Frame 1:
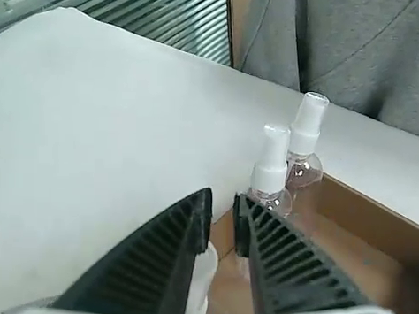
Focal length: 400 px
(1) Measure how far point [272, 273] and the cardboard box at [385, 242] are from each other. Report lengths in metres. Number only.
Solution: 0.285
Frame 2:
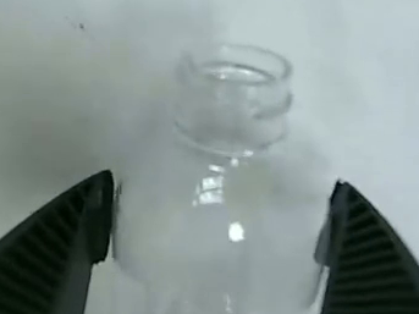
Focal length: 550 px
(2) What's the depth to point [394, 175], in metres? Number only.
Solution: 0.133
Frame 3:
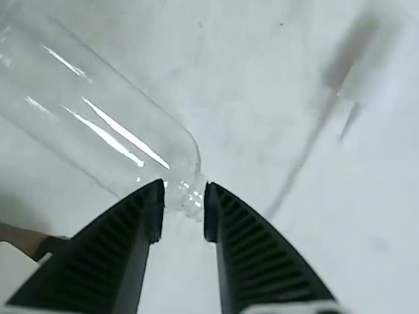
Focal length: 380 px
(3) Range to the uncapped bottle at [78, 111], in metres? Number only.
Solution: 0.184
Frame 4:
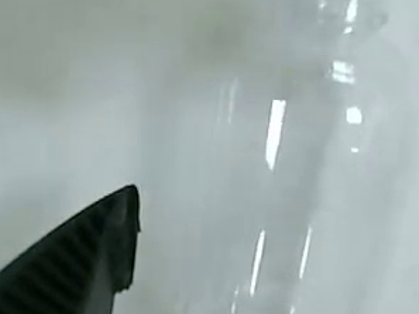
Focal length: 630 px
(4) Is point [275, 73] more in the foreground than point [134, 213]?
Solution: nope
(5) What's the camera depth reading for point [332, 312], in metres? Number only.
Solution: 0.180
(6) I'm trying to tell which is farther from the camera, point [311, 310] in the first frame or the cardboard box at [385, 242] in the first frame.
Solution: cardboard box at [385, 242] in the first frame
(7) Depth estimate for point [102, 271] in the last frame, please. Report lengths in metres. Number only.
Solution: 0.115
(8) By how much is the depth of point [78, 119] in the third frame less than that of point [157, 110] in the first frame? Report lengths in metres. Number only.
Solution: 0.328
